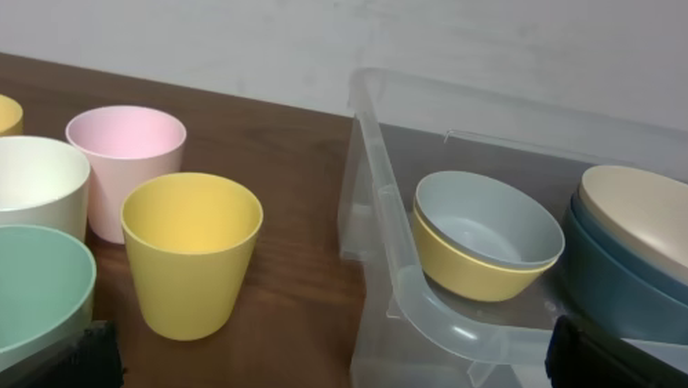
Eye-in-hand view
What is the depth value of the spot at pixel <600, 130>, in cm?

It's about 39.8cm away.

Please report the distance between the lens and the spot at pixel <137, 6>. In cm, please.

Roughly 52.7cm.

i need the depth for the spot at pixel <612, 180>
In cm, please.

Its depth is about 40.2cm.

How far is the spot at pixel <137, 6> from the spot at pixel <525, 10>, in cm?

Just about 47.6cm.

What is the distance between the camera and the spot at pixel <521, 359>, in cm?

About 15.4cm.

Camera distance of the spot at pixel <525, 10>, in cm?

Estimated at 55.1cm.

